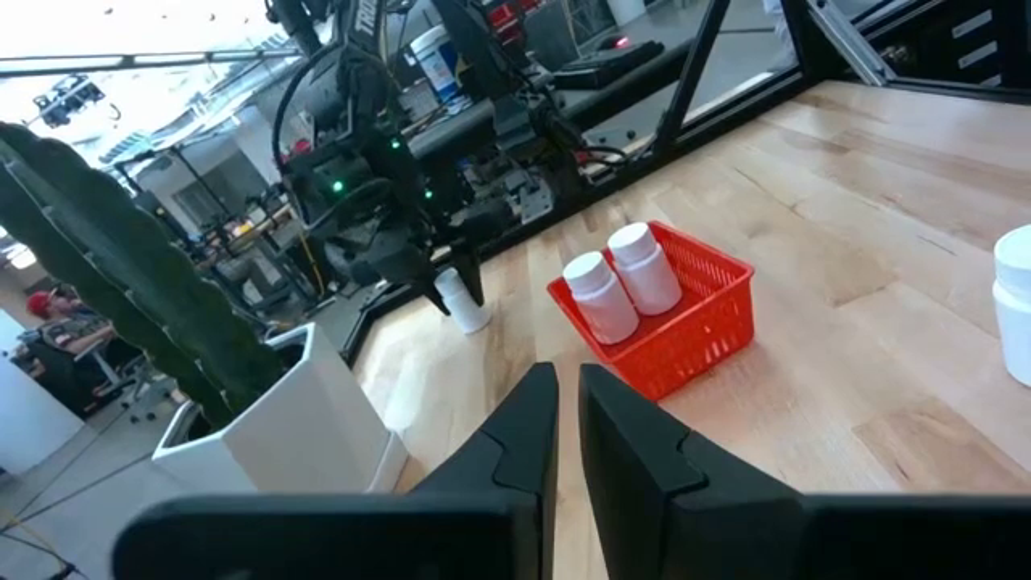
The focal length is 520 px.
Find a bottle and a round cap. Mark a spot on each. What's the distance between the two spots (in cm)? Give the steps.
Bottle: at (600, 295), depth ~ 40.1 cm
Round cap: at (632, 242), depth ~ 41.5 cm
Offset across the image ~ 5.1 cm
Depth offset = 41.5 - 40.1 = 1.4 cm
Distance = sqrt(offset across the image**2 + depth offset**2) = sqrt(5.1**2 + 1.4**2) = 5.3 cm
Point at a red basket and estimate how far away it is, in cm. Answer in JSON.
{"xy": [685, 339], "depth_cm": 34.4}
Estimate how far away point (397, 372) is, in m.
0.627
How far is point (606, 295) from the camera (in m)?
0.403
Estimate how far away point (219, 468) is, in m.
0.349
